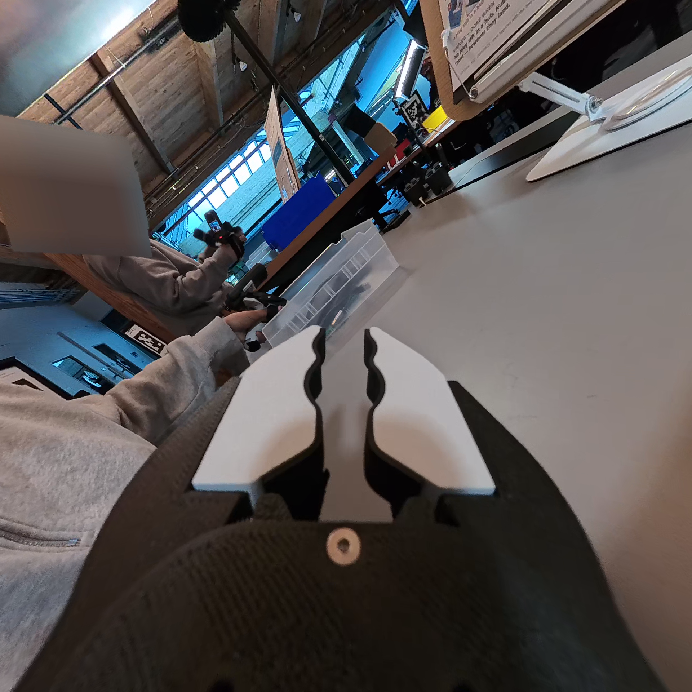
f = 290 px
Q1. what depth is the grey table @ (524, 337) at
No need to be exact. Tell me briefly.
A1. The grey table @ (524, 337) appears at a camera distance of 23 cm.

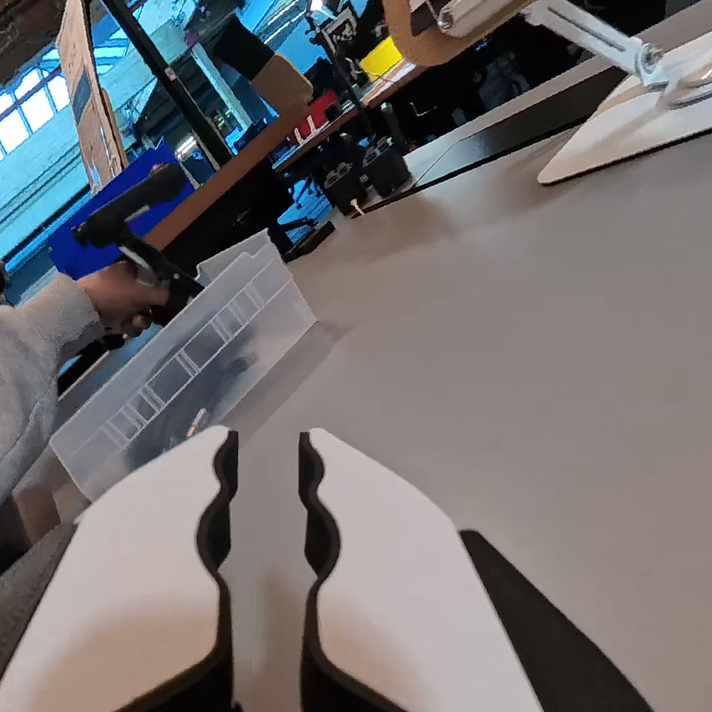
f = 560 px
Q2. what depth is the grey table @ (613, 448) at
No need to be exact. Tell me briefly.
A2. The grey table @ (613, 448) appears at a camera distance of 23 cm.

